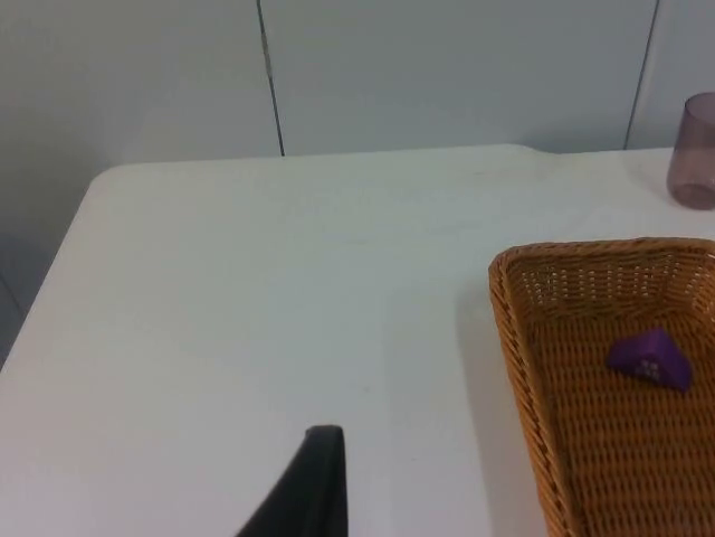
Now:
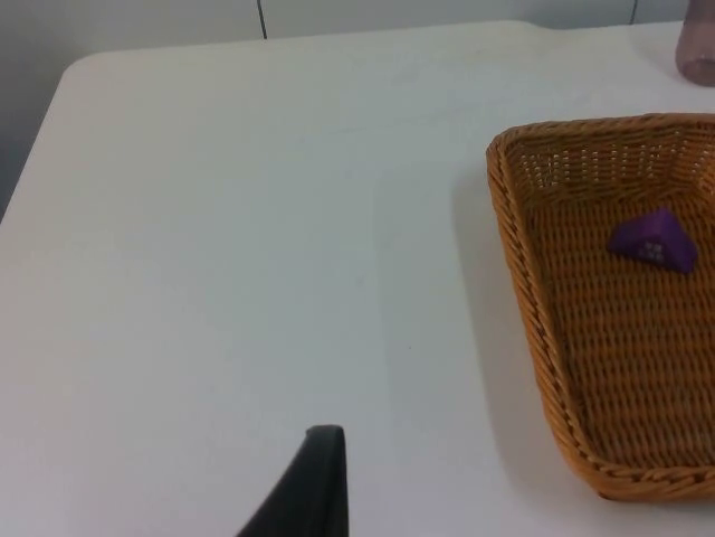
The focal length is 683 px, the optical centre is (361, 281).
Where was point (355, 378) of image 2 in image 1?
[360, 489]
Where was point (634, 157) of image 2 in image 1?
[628, 277]
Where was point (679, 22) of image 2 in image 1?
[670, 149]
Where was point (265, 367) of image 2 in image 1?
[271, 475]
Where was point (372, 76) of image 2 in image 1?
[381, 192]
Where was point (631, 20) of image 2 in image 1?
[624, 146]
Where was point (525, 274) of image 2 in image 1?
[526, 389]
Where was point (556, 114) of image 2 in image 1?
[555, 233]
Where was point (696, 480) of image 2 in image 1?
out of view
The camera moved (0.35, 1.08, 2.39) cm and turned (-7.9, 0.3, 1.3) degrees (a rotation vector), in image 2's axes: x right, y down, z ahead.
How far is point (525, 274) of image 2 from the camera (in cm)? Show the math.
Same point in image 1: (526, 389)
Lens distortion: small
With the camera's turn undone = (526, 389) rotated by (7.9, -0.3, -1.3) degrees = (522, 290)
Parallax in y = 290 − 274 = 16 px
Pixels from centre = 290 − 281 = 9 px
Depth = (focal length × move down − pixels from centre × move ahead) ÷ parallax = (683 × 1.08 − 9 × 2.39) ÷ 16 = (737.64 − 21.51) ÷ 16 = 716.13 ÷ 16 = 44.8 cm
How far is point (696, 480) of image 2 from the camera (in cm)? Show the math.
Same point in image 1: out of view, so can't triangulate
Depth by eye ≈ 37.1 cm
